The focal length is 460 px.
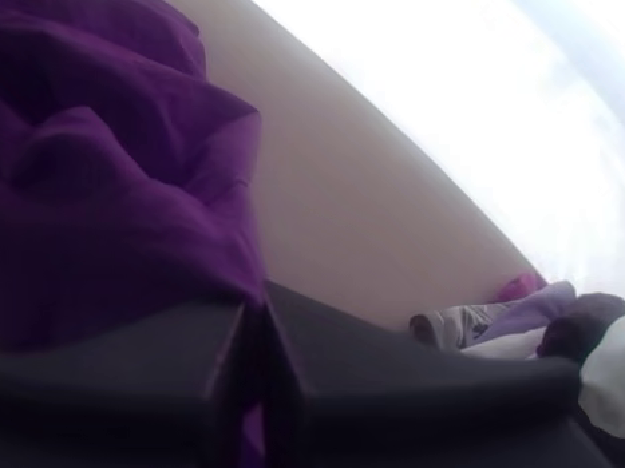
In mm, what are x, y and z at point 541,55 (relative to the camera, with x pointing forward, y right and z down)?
(536, 319, -228)

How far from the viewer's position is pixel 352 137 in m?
0.45

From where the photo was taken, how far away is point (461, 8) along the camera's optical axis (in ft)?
1.82

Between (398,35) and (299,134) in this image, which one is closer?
(299,134)

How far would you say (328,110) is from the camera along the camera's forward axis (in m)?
0.46

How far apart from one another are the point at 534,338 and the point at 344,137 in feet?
0.86

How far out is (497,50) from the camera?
0.57 meters

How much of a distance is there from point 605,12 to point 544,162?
0.24m

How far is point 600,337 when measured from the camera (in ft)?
0.88

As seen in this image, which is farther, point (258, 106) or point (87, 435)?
point (258, 106)

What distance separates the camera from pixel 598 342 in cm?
26.4

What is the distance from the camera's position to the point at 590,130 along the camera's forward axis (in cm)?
55.7

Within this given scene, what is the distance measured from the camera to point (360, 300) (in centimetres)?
37.7

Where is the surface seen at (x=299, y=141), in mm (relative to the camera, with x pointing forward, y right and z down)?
(418, -12, -85)

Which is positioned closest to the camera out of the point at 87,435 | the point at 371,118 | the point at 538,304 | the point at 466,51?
the point at 87,435

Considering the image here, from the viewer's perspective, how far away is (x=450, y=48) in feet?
1.97

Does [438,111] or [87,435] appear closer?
[87,435]

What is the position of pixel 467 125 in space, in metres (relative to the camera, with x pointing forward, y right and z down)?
(0.663, 0.240, -0.160)

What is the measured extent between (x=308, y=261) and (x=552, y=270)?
52.6 centimetres

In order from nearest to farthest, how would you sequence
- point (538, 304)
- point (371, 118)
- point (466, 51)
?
point (538, 304) → point (371, 118) → point (466, 51)

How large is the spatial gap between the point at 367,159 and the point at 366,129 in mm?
40

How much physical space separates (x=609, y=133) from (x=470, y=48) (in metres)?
0.24

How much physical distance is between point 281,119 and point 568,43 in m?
0.41
